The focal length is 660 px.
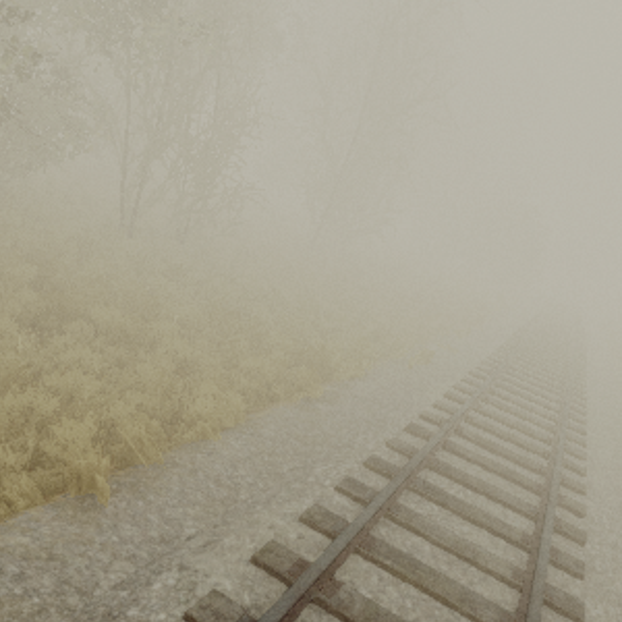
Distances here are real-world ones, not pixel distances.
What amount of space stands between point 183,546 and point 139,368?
4.02 m

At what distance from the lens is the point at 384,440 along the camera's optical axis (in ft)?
29.0

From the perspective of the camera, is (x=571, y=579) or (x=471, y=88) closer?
(x=571, y=579)

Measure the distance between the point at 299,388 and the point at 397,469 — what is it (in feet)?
10.3

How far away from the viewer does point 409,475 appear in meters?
7.39

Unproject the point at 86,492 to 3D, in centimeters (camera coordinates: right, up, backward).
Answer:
(-190, -154, -525)

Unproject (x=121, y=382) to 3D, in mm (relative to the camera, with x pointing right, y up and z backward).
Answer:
(-2441, -939, -8204)

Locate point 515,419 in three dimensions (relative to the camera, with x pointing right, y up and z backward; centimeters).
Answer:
(364, -209, -1262)

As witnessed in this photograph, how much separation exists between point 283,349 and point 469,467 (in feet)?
13.9

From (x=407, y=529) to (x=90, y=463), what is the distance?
3.19 m

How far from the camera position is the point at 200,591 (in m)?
4.30

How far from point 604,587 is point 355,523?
3.11 m

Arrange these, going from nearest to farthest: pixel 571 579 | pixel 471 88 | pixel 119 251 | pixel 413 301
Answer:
pixel 571 579 < pixel 119 251 < pixel 413 301 < pixel 471 88

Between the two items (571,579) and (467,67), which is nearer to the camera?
(571,579)

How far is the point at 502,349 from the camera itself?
2052cm

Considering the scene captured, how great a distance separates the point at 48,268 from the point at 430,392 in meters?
7.19

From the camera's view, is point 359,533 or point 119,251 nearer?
point 359,533

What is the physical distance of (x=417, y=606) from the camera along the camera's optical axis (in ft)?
17.1

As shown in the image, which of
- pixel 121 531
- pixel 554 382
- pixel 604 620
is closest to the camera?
pixel 121 531

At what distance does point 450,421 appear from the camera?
392 inches

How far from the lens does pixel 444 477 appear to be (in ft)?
27.3

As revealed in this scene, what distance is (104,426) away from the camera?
23.8ft
